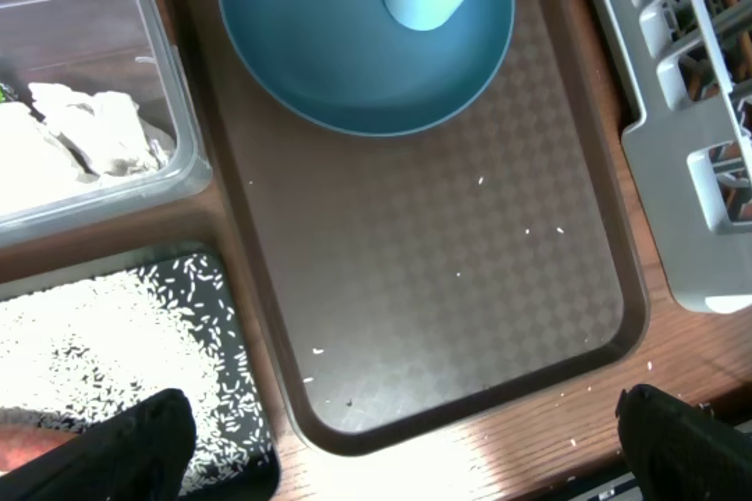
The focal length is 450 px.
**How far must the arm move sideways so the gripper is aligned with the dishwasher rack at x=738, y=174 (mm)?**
232 mm right.

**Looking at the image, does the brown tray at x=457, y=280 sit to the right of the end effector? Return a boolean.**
True

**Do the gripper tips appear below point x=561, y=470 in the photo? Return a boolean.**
False.

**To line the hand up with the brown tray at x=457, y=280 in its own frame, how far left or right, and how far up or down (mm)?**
43 mm right, 106 mm down.

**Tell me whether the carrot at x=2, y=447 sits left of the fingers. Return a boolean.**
True

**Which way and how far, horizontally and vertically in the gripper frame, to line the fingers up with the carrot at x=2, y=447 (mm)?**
249 mm left, 160 mm down.

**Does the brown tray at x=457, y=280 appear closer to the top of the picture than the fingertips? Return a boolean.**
True.

